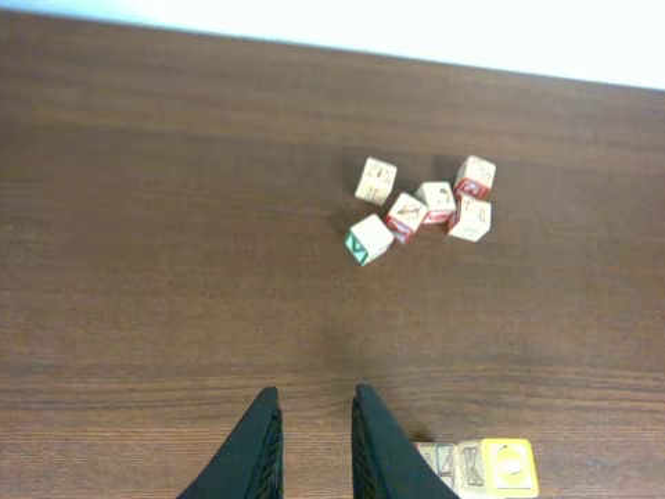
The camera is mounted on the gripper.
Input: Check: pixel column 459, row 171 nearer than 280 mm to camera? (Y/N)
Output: N
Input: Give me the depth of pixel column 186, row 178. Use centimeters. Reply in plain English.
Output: The camera sees pixel column 186, row 178 at a depth of 42.9 cm.
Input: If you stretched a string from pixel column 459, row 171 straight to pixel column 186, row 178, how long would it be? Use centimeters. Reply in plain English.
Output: A string stretched from pixel column 459, row 171 to pixel column 186, row 178 would measure 28.8 cm.
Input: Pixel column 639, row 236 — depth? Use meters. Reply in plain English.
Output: Pixel column 639, row 236 is at a depth of 0.511 m.
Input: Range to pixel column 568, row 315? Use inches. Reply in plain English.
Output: Pixel column 568, row 315 appears at a camera distance of 17.6 in.
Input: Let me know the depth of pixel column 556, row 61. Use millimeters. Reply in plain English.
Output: Seen from the camera, pixel column 556, row 61 lies at a depth of 588 mm.
